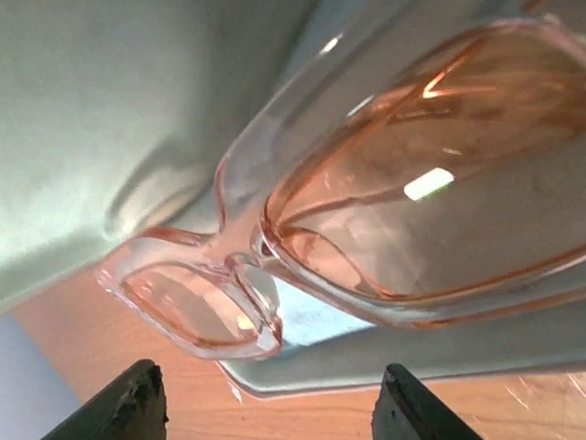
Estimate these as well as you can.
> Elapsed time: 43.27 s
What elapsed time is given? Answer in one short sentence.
The elapsed time is 43.27 s.
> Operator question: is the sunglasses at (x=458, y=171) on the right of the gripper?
yes
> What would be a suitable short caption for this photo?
Tinted glasses with a translucent frame are seen up close above a wood-look surface.
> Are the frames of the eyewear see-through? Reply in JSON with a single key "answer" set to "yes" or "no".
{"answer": "yes"}
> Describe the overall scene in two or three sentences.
A pair of glasses with clear pinkish frames and tinted lenses is seen close up, resting in or against a pale grey-green container. The container sits on a wood-look surface, and two dark gripper fingers show at the bottom edge of the view.
